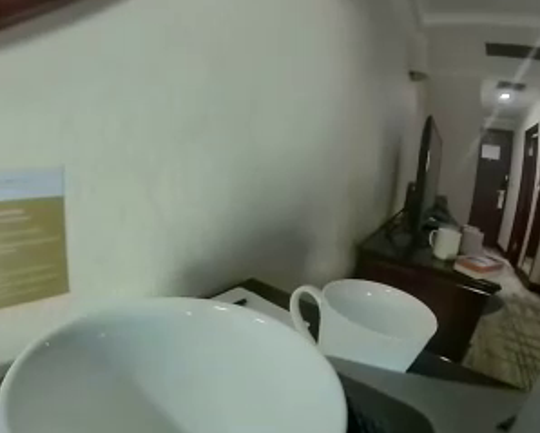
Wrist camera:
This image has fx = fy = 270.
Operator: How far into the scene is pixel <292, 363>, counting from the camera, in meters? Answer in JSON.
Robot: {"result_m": 0.089}
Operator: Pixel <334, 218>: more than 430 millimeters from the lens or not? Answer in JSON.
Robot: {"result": true}
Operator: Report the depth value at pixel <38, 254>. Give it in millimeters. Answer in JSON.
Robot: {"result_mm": 168}
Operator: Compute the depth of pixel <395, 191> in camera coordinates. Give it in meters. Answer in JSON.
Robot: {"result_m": 1.664}
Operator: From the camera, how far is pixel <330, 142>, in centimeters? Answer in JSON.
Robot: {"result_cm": 64.7}
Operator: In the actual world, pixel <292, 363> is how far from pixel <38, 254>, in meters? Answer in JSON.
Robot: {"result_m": 0.211}
